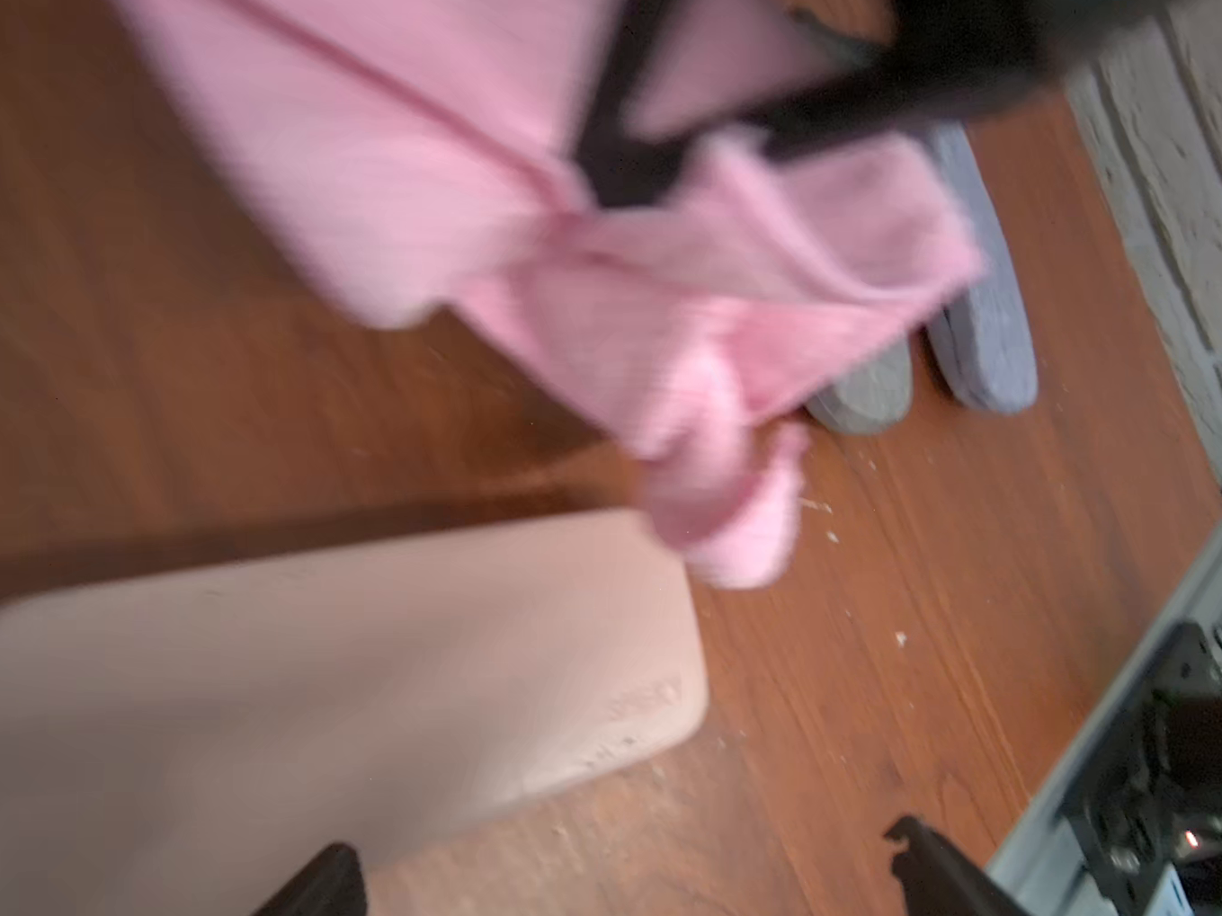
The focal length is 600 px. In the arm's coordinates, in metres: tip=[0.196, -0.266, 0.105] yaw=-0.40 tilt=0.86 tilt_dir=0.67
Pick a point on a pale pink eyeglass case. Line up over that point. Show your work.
Pale pink eyeglass case: at (310, 732)
Spot straight below the gripper: (508, 776)
Gap right in the image ≈ -0.046 m
Gap up in the image ≈ 0.012 m
Image right, in the arm's axes = (cos(yaw), sin(yaw)) = (cos(-0.40), sin(-0.40)) = (0.921, -0.389)
Image up, in the arm's axes = (-sin(yaw), cos(yaw)) = (0.389, 0.921)
Move = gap right · image right + gap up · image up = -0.046 · (0.921, -0.389) + 0.012 · (0.389, 0.921) = (-0.038, 0.029) m
Goal = tip + move = (0.196, -0.266) + (-0.038, 0.029) = (0.158, -0.237) m
Distance to move = √((-0.038)² + 0.029²) = 0.048 m
Lined up to begin with (within 0.02 m)? 0.048 ≥ 0.02, so no
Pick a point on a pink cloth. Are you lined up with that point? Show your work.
Pink cloth: at (629, 265)
Spot straight below the gripper: (508, 776)
Gap right in the image ≈ -0.005 m, ignoring height (the point only appears right of the landing spot because of the viewpoint)
Gap up in the image ≈ 0.092 m
Image right, in the arm's axes = (cos(yaw), sin(yaw)) = (cos(-0.40), sin(-0.40)) = (0.921, -0.389)
Image up, in the arm's axes = (-sin(yaw), cos(yaw)) = (0.389, 0.921)
Move = gap right · image right + gap up · image up = -0.005 · (0.921, -0.389) + 0.092 · (0.389, 0.921) = (0.031, 0.087) m
Goal = tip + move = (0.196, -0.266) + (0.031, 0.087) = (0.227, -0.179) m
Distance to move = √(0.031² + 0.087²) = 0.092 m
Lined up (within 0.02 m)? 0.092 ≥ 0.02, so no
